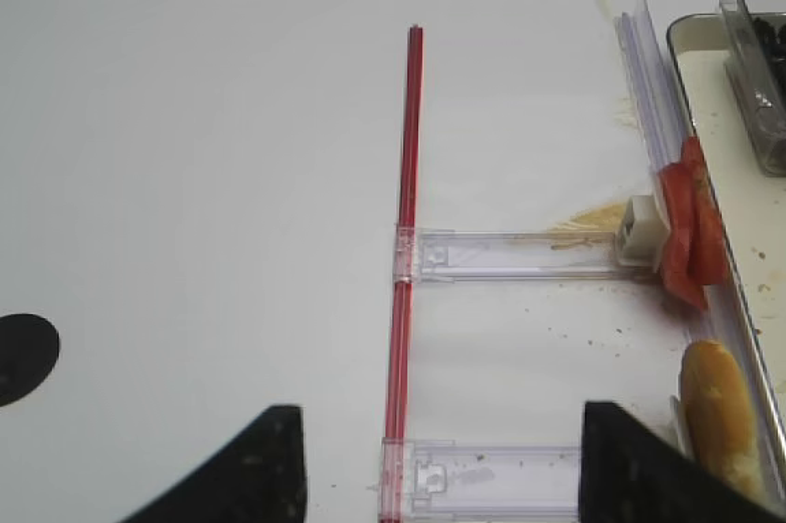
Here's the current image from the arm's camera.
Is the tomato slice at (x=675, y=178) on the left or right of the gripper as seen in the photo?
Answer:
right
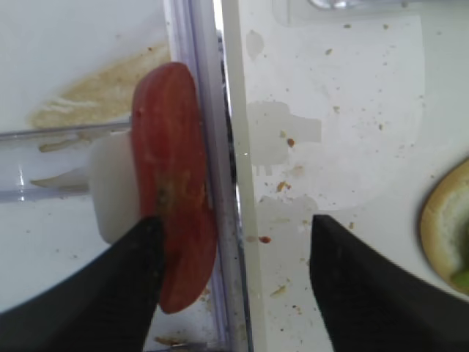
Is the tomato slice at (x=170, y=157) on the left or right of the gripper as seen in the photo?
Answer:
left
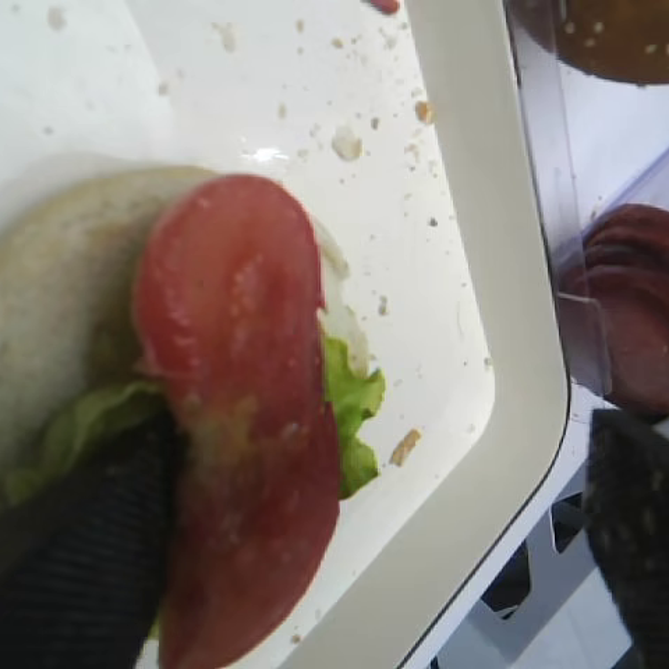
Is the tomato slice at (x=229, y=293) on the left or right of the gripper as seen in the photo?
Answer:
left
